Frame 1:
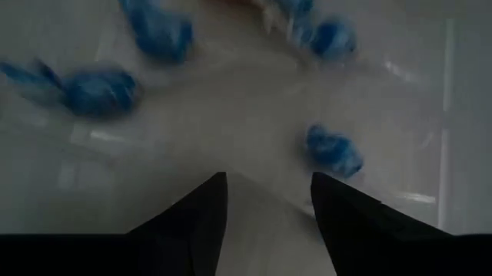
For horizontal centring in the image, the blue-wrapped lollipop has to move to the left.
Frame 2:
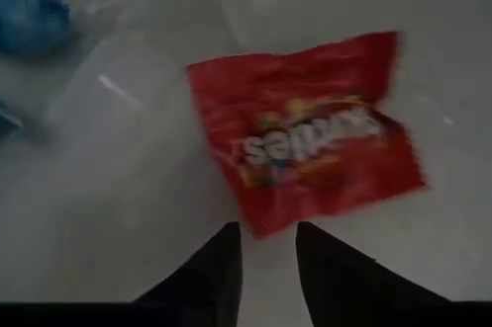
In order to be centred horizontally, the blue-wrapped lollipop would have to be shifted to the right.
